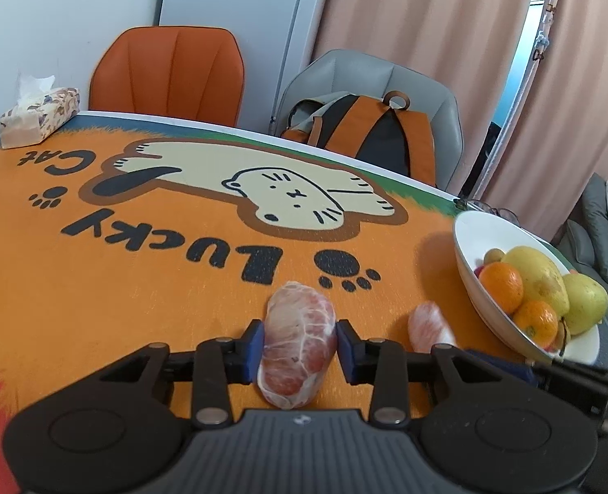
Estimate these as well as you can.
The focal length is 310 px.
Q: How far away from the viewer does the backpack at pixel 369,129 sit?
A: approx. 0.626 m
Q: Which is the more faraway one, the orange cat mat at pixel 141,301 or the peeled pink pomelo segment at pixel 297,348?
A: the orange cat mat
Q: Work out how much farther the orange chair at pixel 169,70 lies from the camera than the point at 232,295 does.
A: approx. 0.566 m
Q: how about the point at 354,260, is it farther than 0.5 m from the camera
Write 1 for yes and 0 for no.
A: 0
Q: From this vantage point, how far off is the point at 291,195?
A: approx. 0.299 m
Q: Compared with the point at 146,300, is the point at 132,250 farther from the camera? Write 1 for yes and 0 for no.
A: 1
